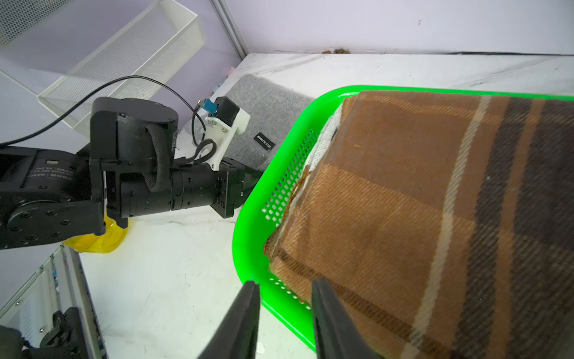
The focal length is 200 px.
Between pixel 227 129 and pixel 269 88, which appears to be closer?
pixel 227 129

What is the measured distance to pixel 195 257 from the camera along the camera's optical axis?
34.6 centimetres

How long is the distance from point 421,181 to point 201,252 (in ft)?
1.103

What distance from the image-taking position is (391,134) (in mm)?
184

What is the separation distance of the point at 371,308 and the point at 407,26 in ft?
1.459

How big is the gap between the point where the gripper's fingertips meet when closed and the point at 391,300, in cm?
8.3

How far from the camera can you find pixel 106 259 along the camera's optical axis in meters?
0.427

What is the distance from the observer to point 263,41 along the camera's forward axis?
59.8 centimetres

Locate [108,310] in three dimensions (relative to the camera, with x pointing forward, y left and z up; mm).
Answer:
(357, 312, -222)

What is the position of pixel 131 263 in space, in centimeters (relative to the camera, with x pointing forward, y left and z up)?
(39.5, 29.9, -15.9)

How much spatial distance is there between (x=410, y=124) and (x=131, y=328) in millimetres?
471

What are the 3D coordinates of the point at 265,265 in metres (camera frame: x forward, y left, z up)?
(0.210, 0.019, -0.086)

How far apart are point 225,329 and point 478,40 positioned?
0.496 metres

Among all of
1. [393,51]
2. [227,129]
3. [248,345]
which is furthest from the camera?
[393,51]

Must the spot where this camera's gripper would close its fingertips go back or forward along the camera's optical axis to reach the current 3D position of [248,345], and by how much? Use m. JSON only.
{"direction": "back", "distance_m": 0.019}

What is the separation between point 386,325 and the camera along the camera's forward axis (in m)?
0.128

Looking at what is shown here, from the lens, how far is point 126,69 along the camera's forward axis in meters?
0.474

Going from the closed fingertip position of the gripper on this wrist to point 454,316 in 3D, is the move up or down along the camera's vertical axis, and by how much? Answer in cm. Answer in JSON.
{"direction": "down", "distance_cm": 2.5}

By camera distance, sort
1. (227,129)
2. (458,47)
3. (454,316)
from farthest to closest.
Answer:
(458,47) > (227,129) > (454,316)

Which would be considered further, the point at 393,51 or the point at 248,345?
the point at 393,51

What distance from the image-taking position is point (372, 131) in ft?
0.621

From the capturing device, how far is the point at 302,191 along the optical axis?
0.660ft

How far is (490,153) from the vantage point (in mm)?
149

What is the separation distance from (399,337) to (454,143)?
14.1cm

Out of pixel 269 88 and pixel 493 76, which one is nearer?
pixel 493 76

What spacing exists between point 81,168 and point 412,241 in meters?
0.314

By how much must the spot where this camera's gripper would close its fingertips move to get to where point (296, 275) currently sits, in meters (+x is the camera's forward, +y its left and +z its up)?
(0.066, -0.009, -0.023)
